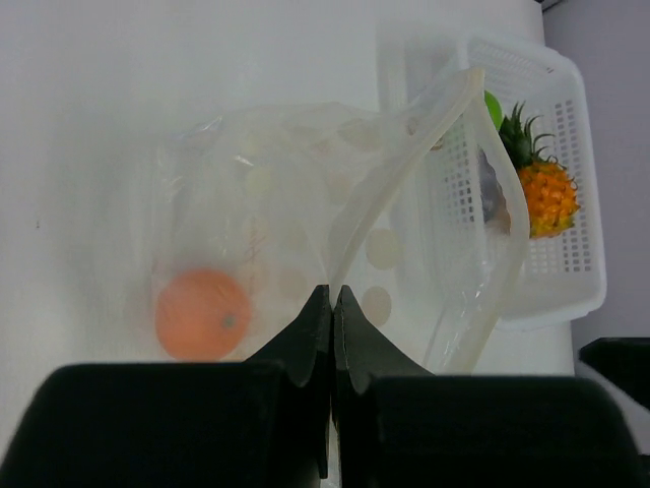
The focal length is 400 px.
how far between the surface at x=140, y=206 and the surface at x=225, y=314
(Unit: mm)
About 119 millimeters.

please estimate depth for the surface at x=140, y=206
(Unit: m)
About 0.341 meters.

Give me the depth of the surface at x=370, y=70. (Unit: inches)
About 19.3 inches.

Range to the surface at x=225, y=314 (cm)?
About 35.6 centimeters.

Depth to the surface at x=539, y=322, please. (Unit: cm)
About 46.0 centimeters.

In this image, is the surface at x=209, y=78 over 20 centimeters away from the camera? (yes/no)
Yes.

